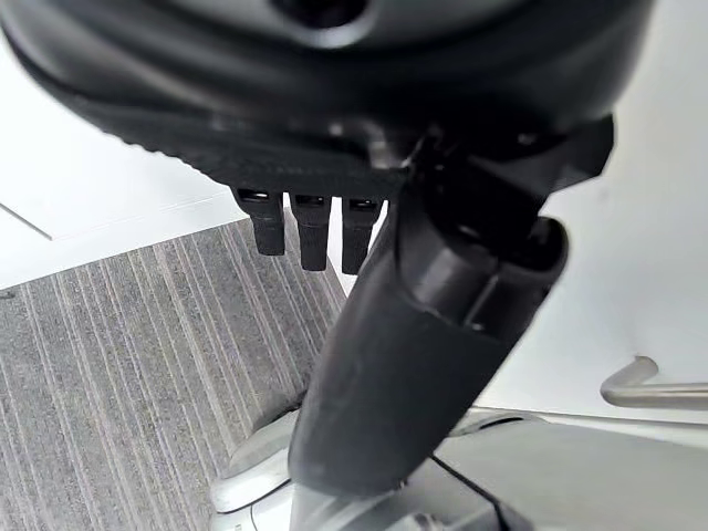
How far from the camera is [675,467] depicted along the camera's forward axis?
70 mm

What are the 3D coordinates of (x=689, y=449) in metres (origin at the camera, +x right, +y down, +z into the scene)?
(0.088, 0.047, 0.089)

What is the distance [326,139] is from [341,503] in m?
0.080

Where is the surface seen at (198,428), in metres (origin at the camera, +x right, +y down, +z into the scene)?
(-0.273, 0.246, 0.543)

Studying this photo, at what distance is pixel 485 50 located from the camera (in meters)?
0.043

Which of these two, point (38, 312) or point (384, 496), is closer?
point (384, 496)

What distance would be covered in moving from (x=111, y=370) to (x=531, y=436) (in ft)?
2.148

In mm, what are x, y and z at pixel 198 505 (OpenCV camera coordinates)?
(-259, 350, 512)

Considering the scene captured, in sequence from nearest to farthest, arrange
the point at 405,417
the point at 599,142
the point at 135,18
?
the point at 135,18
the point at 405,417
the point at 599,142

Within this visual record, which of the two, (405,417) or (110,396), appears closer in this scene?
(405,417)

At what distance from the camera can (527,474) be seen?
0.073 meters

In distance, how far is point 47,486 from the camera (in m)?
0.486

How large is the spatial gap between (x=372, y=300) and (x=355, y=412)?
2.4 cm

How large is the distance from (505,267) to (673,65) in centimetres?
11.1

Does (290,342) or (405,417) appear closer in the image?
(405,417)

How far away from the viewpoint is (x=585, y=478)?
0.068 meters

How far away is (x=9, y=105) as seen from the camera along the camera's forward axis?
313mm

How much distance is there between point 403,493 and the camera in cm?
7.7

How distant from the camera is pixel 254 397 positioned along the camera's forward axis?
571 mm

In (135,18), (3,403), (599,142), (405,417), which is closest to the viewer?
(135,18)

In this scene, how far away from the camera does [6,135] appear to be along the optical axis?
0.337 meters

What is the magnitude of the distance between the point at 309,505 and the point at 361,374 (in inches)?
2.05

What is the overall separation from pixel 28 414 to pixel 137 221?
33.9cm
